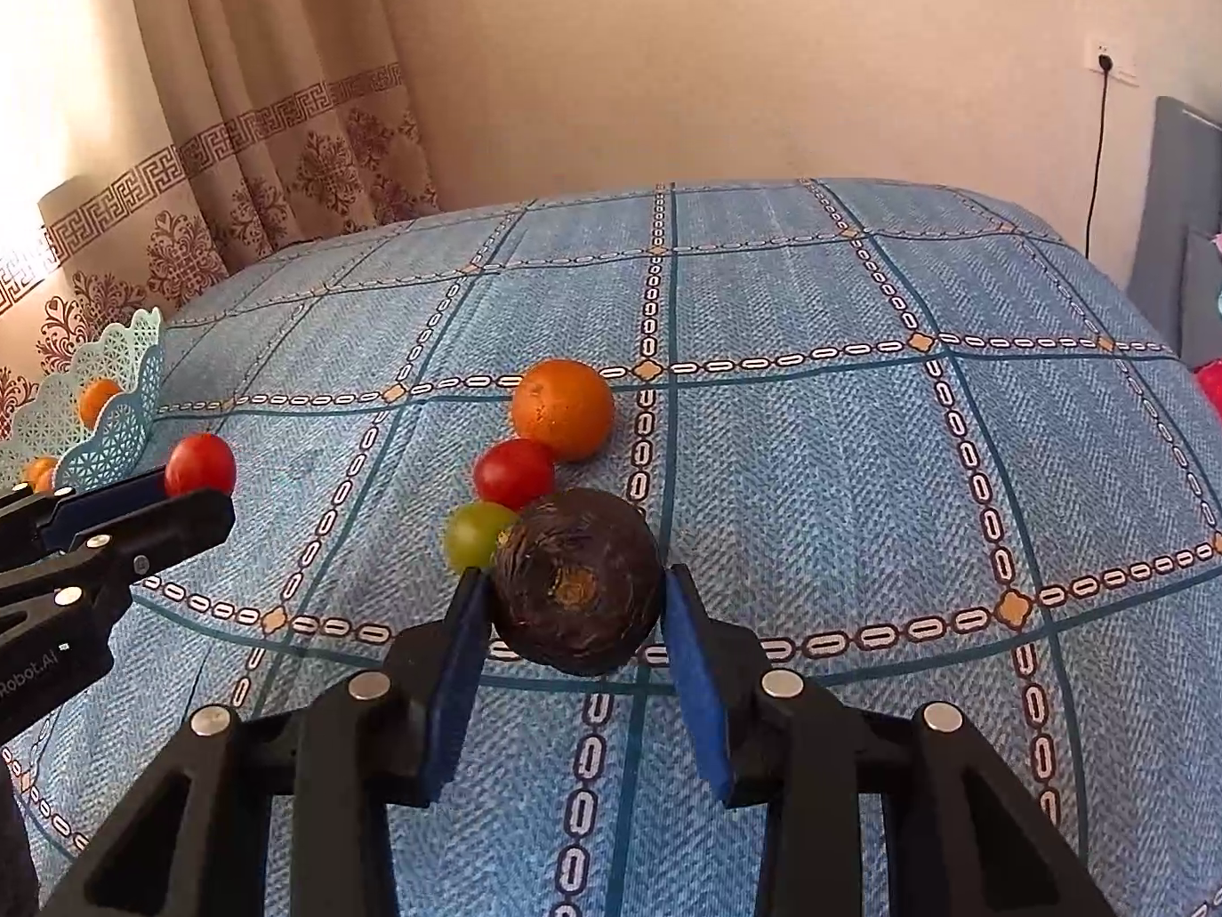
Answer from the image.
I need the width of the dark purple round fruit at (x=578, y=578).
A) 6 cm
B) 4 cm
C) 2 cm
B
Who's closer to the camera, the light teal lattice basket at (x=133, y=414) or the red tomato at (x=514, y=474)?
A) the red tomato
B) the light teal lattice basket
A
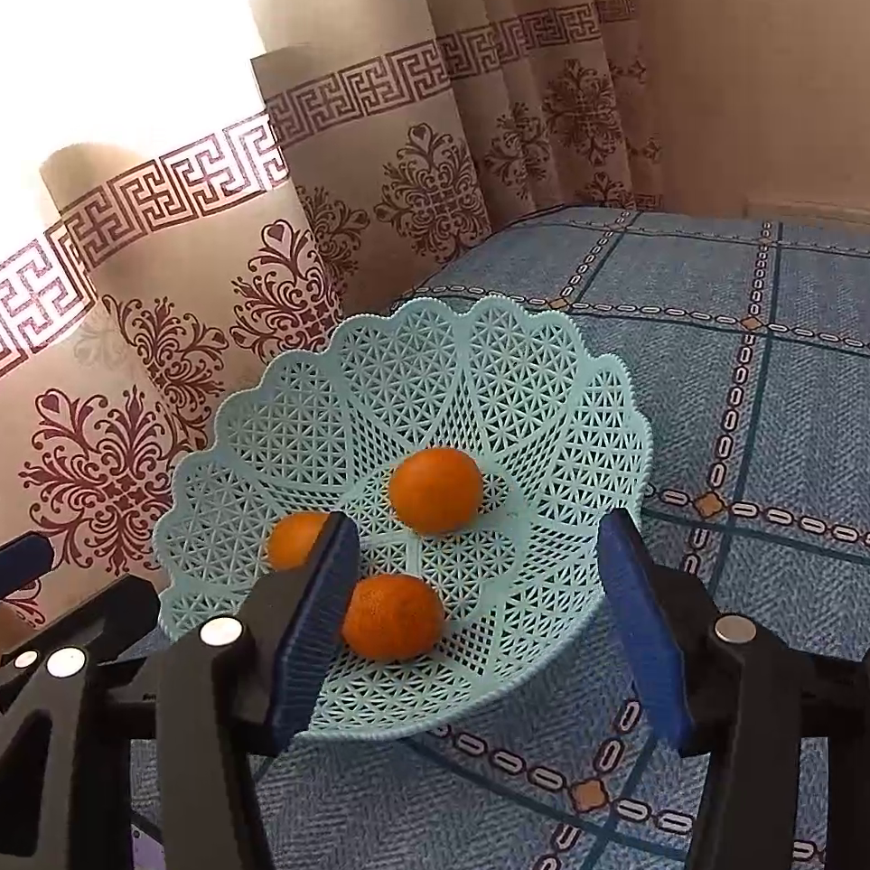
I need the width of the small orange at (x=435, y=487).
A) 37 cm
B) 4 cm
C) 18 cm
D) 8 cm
B
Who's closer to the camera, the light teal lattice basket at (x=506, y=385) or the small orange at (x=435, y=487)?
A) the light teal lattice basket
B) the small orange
B
